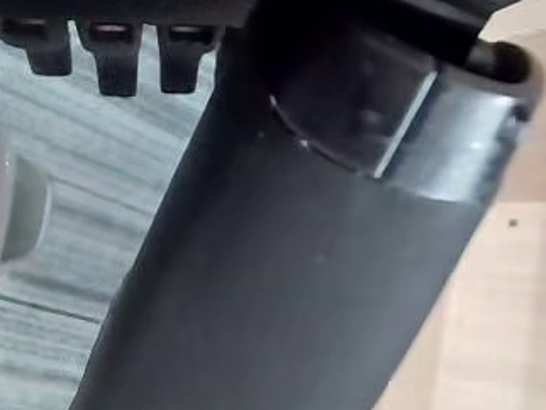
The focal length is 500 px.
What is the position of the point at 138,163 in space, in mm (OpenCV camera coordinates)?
(-149, -45, 541)

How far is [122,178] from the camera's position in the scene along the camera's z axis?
0.528 m

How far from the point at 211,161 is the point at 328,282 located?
0.017 meters

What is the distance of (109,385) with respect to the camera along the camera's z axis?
0.063 meters

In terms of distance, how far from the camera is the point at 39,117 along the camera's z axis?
46.9 cm

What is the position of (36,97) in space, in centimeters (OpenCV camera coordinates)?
(-23.5, -10.6, 46.7)

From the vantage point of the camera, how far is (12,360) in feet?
1.487

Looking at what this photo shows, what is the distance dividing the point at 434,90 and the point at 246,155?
0.018 metres

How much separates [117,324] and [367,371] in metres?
0.030

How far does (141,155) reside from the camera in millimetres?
543

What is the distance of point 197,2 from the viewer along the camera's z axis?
7.1 cm

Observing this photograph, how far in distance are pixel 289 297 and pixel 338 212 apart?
10 millimetres

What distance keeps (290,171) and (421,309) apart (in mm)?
23

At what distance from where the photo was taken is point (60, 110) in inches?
19.01

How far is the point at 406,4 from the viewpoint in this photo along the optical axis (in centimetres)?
5.1

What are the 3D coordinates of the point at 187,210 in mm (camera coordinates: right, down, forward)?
(-10, 1, 56)

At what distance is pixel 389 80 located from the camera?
0.155 feet
